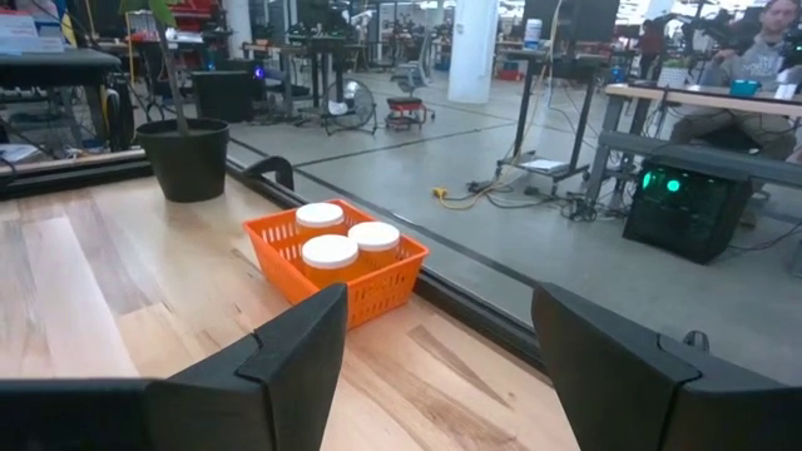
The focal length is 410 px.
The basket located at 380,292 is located 23.7 centimeters from the end effector's fingertips.
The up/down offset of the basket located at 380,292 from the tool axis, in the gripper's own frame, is 11.5 centimeters down.
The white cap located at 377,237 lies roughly 24.9 centimeters from the fingertips.
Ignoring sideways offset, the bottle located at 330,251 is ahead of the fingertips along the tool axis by 20.7 centimeters.
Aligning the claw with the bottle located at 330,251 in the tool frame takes 6.9 centimeters to the left and 7.8 centimeters down.
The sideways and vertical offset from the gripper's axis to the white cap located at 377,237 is 3.2 centimeters to the left and 7.7 centimeters down.
